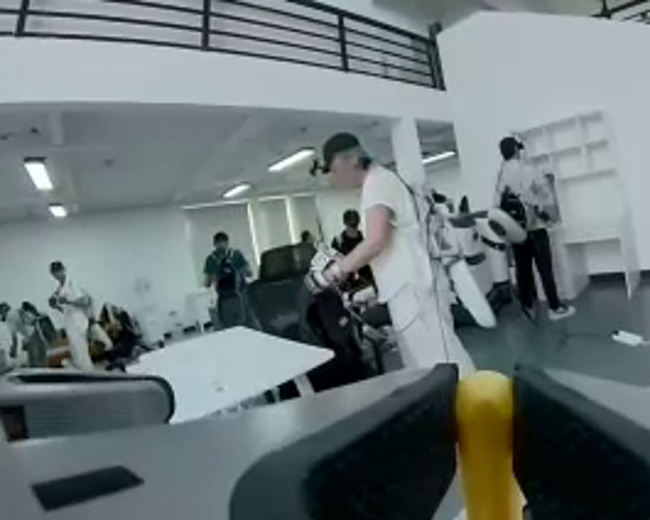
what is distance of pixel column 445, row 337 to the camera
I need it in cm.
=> approximately 174 cm
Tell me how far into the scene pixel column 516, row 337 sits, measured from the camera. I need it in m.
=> approximately 2.87 m
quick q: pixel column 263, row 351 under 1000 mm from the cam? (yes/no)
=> no
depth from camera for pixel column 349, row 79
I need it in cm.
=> approximately 363 cm
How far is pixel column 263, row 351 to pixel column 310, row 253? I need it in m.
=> approximately 0.66 m
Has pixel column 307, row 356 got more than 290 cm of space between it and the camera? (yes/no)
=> no
